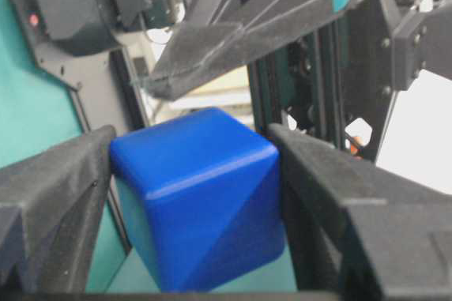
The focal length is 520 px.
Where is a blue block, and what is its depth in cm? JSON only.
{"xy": [197, 174], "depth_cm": 11.8}
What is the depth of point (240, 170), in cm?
12.1
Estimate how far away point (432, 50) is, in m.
0.22
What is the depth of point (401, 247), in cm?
7.9
